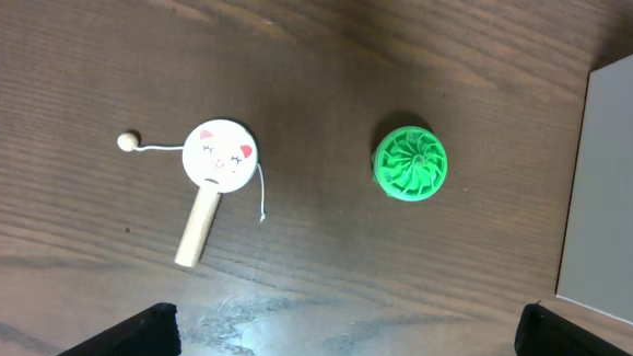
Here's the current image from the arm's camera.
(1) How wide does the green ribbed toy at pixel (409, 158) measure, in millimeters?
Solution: 51 millimeters
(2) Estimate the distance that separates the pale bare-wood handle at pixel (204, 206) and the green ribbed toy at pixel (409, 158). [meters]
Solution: 0.143 meters
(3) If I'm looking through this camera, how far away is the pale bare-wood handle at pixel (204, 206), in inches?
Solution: 9.5 inches
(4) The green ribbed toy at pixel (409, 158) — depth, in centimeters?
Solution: 24.3 centimeters
